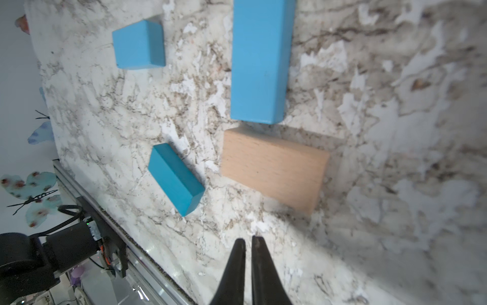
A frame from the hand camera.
- left-right and up-down from the gripper's centerline to the tan bare-wood rectangular block seen at (278,166): right 1.7 cm, then up 4.1 cm
- side offset from the fingertips to the teal rectangular block seen at (181,186): left 5.4 cm
- TCP approach distance the teal rectangular block seen at (181,186): 5.2 cm
- fingertip plane to the tan bare-wood rectangular block seen at (278,166): 1.5 cm
